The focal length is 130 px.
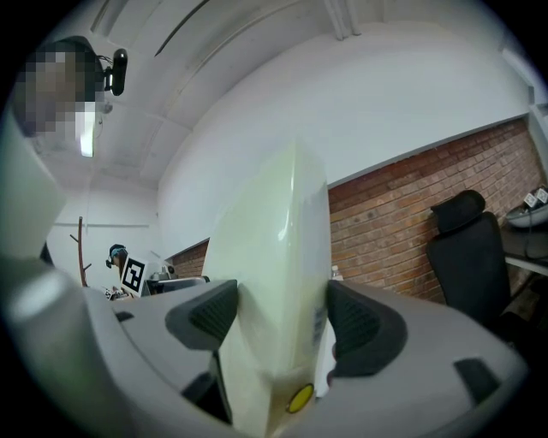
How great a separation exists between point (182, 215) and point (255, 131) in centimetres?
132.8

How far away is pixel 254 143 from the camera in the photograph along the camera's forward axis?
0.890m

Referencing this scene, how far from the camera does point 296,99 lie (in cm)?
73.6

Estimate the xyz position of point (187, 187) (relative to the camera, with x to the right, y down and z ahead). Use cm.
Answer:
(-111.3, -36.9, 138.1)

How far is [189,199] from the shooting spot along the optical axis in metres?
1.340

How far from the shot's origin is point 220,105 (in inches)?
47.22

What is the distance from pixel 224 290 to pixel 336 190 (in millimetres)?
810

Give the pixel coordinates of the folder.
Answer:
(279, 283)

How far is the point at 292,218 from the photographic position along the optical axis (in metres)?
0.086

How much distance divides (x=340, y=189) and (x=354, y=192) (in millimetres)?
85

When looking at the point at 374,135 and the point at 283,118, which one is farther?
the point at 283,118

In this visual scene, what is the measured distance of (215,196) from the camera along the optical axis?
42.59 inches

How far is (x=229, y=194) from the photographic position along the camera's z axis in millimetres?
988

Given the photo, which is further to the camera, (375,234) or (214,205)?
(214,205)

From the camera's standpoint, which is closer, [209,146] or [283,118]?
[283,118]

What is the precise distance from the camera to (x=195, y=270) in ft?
5.050

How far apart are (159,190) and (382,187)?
3449 mm

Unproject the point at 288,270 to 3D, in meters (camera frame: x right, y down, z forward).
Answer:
(0.006, 0.032, 0.074)
